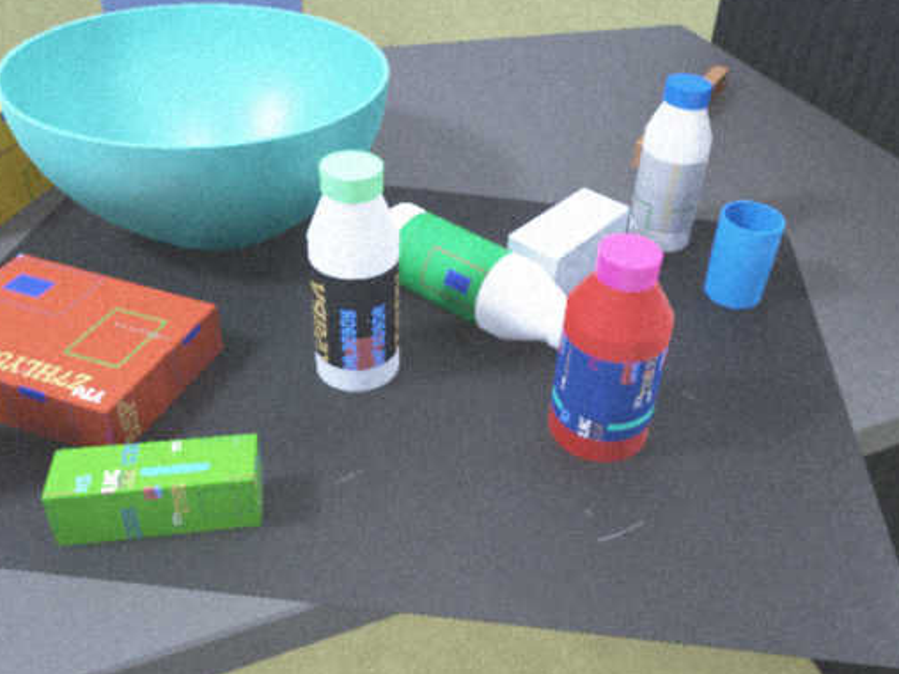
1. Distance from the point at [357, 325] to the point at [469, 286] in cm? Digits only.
7.9
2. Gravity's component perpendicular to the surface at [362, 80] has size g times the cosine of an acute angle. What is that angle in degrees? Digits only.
76
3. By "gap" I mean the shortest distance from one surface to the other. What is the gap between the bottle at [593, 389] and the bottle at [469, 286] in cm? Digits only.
1.5
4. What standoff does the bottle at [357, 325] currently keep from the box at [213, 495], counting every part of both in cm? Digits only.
7.3
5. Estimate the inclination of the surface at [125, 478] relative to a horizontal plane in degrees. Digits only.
0
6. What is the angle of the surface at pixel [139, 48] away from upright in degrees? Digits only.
13
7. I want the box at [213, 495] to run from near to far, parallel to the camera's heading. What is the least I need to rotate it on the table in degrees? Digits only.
81
